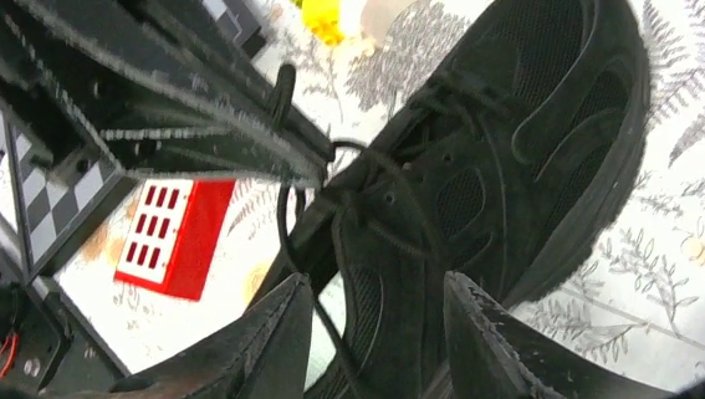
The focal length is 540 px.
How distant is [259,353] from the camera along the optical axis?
0.090 meters

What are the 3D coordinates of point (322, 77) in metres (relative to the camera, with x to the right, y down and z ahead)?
(-0.021, -0.088, 0.392)

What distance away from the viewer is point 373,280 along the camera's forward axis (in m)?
0.206

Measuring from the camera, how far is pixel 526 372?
0.254 feet

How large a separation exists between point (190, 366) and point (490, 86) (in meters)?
0.182

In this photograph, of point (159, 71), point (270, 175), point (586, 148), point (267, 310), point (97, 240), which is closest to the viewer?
point (267, 310)

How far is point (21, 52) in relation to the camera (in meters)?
0.168

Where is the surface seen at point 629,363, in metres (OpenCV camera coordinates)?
(0.123, 0.073, 0.229)

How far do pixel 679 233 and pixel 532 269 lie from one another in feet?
0.230

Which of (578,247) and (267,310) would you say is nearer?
(267,310)

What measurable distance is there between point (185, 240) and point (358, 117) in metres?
0.148

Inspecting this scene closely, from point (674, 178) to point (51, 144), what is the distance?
0.262 meters

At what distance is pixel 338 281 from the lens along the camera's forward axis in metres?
0.221

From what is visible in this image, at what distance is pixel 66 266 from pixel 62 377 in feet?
0.338

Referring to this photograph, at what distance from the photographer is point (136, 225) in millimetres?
407

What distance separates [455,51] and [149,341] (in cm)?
31.2

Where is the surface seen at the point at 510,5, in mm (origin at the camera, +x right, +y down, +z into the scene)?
(72, -88, 243)

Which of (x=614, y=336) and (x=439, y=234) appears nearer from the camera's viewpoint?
(x=439, y=234)

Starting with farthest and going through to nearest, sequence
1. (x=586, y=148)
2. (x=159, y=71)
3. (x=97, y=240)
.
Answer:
(x=97, y=240) → (x=586, y=148) → (x=159, y=71)

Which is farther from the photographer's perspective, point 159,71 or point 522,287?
point 522,287

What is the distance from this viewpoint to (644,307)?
0.763ft

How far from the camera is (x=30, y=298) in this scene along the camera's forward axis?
507 millimetres

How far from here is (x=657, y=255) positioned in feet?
0.775
